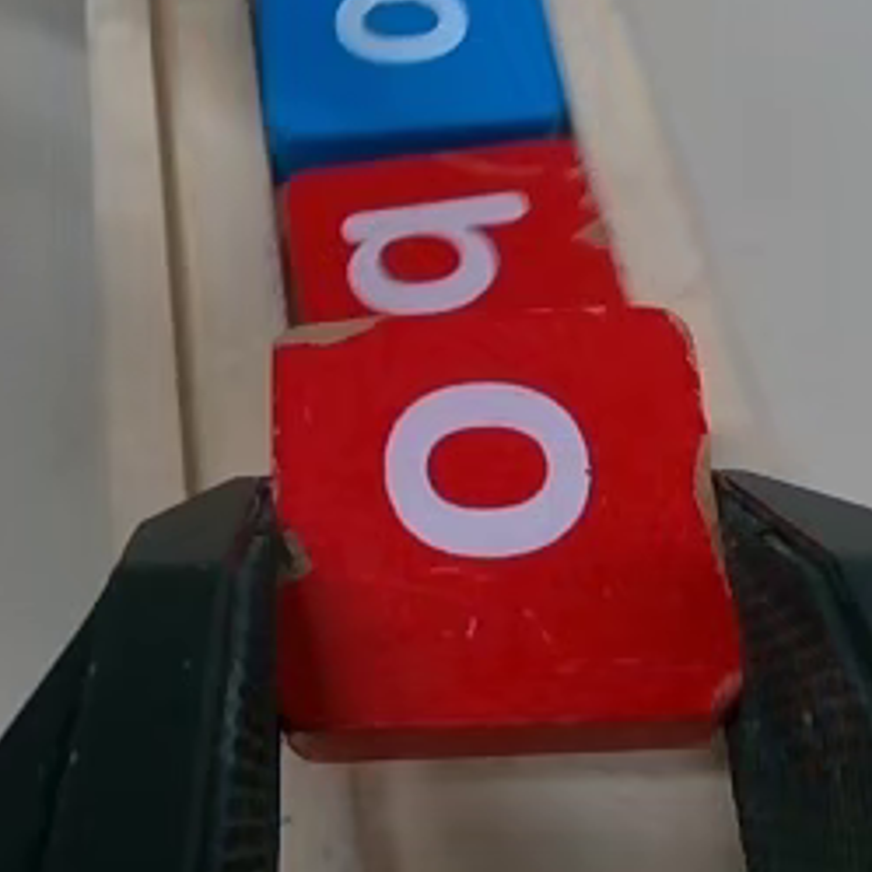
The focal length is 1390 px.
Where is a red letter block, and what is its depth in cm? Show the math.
Position in the image: (495, 229)
Opposite edges: (283, 243), (601, 220)
Apparent size = sqrt((601 - 283)^2 + (243 - 220)^2) = 319 px
Actual size ≈ 3.1 cm
Distance = focal length * actual size / apparent size = 1390 * 3.1 / 319 = 13.5 cm
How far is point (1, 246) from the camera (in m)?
0.15
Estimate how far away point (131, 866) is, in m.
0.06
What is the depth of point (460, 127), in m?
0.14
